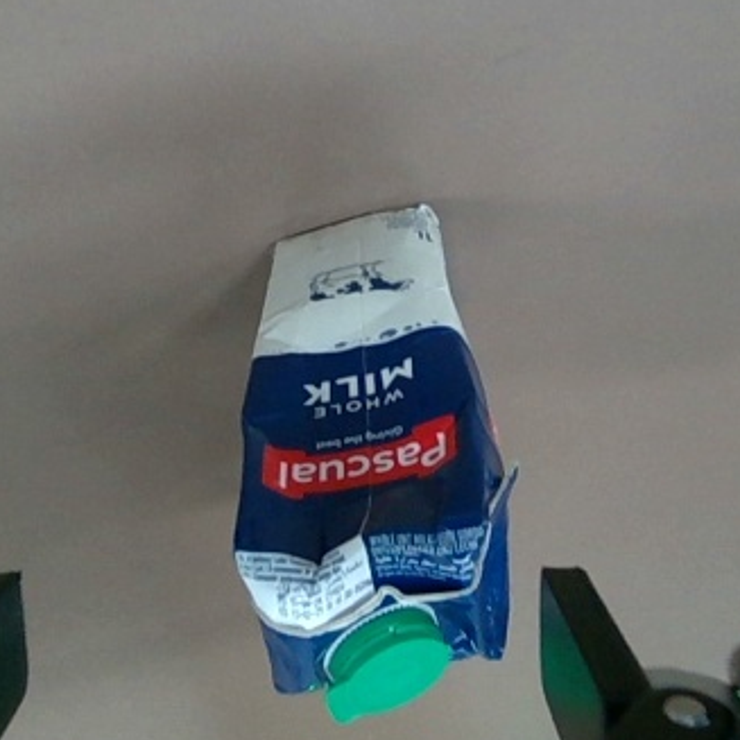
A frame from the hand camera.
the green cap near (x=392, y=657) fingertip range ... 77mm
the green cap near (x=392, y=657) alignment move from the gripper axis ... right: 25mm, then down: 47mm
